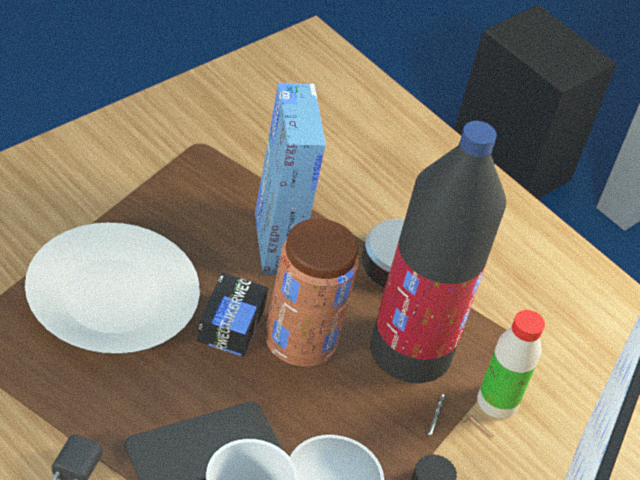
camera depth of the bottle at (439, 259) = 1.37m
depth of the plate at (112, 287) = 1.53m
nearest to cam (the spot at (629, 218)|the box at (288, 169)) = The box at (288, 169)
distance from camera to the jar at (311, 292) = 1.41m
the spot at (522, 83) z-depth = 2.85m
